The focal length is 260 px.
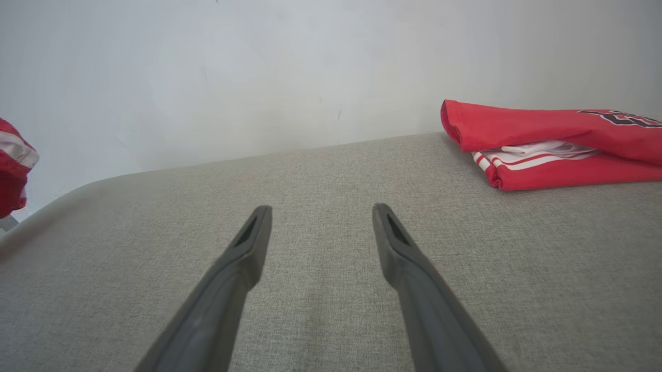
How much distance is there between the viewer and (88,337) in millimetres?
183

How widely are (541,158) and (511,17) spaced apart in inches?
12.77

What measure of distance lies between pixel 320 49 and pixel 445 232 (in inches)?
15.92

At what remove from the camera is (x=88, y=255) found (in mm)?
264

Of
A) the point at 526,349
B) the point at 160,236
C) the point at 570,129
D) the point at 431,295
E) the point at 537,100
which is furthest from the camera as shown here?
the point at 537,100

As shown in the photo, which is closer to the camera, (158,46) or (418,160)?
(418,160)

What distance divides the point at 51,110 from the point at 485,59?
989 mm

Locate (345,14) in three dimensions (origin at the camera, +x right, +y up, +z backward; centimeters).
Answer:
(2.6, 29.1, -42.9)

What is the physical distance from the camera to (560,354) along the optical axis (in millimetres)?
121

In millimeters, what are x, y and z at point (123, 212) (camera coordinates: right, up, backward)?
(-273, -38, -329)

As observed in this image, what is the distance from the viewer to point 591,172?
0.211 m

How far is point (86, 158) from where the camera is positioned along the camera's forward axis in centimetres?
66.6

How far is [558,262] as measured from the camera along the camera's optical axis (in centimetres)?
15.9

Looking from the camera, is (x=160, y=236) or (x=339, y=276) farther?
(x=160, y=236)

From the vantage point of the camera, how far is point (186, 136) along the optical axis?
591 millimetres

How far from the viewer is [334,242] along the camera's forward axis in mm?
208

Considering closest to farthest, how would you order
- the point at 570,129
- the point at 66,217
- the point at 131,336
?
the point at 131,336
the point at 570,129
the point at 66,217

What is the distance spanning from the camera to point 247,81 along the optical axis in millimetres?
509

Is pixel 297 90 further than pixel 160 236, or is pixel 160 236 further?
pixel 297 90

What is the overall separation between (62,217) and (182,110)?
0.984ft

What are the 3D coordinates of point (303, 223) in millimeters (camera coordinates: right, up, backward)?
(-25, -37, -236)

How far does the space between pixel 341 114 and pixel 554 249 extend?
0.424m

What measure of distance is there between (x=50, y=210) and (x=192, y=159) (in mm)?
276
